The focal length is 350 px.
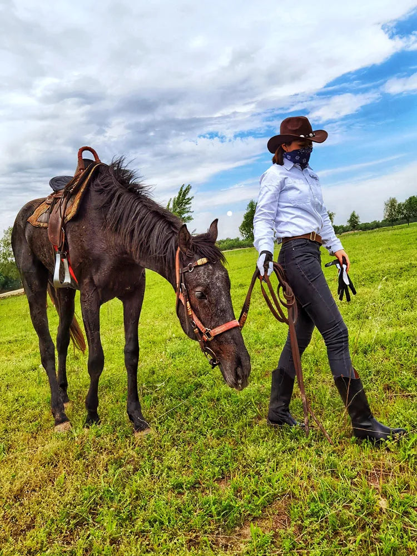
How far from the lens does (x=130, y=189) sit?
4074 millimetres

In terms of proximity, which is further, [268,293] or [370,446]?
[268,293]

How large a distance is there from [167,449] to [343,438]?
5.41ft

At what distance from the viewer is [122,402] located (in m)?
4.72

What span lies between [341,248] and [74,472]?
337 cm

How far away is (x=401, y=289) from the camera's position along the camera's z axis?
7.84 meters

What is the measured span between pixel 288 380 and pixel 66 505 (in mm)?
2221

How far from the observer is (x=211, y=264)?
3195mm

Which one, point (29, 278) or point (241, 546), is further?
point (29, 278)

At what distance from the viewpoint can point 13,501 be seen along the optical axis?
9.96 feet

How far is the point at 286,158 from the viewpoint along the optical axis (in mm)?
3346

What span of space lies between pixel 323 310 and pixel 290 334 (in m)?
0.37

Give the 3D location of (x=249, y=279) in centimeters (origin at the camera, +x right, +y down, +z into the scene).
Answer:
(176, 6, 1494)

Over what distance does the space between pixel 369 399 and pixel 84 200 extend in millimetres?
3863

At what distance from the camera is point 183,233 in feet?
10.5

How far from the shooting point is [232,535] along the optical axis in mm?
2398

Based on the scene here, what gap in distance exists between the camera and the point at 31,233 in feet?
16.1

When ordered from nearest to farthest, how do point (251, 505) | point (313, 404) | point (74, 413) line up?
point (251, 505), point (313, 404), point (74, 413)

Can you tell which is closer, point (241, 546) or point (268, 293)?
point (241, 546)

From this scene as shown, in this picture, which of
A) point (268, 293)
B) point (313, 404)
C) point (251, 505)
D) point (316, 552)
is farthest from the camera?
point (268, 293)

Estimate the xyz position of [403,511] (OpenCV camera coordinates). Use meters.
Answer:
(1.29, 1.54, 2.33)

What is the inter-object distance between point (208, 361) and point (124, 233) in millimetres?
2688

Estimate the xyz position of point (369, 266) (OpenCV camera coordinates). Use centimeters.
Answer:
(528, -37, 1155)
